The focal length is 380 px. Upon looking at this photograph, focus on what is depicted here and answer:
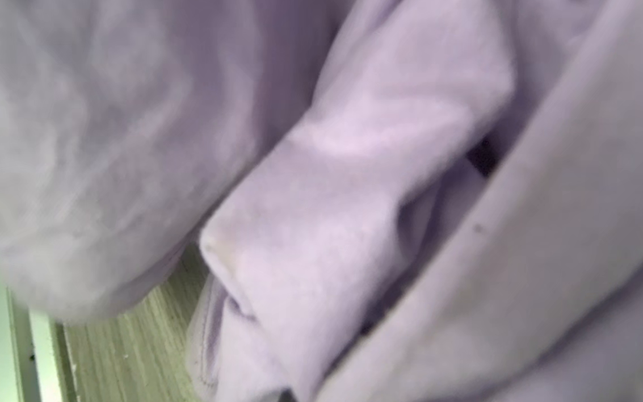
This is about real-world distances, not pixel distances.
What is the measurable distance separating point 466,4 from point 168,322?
17.5 centimetres

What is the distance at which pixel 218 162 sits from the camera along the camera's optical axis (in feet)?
0.27

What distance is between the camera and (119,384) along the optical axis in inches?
7.23

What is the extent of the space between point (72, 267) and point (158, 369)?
4.22 inches

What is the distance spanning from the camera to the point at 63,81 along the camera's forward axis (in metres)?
0.06

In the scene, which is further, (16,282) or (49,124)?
(16,282)

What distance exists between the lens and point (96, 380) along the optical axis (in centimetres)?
18.8

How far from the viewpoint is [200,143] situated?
0.08 metres

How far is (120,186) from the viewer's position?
0.08m

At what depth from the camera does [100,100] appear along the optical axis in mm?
68

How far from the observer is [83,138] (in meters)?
0.07

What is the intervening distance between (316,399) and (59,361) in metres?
0.18

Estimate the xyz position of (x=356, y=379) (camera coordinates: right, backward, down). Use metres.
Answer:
(0.006, -0.067, 0.027)

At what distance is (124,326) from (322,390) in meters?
0.16

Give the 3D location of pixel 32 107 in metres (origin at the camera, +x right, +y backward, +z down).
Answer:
(-0.047, -0.065, -0.015)

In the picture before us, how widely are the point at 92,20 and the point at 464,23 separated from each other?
6.2 centimetres

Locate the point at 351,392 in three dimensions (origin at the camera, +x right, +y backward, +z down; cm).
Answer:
(0.5, -6.7, 2.9)

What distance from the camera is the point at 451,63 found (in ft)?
0.22

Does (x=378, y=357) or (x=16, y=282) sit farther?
(x=16, y=282)
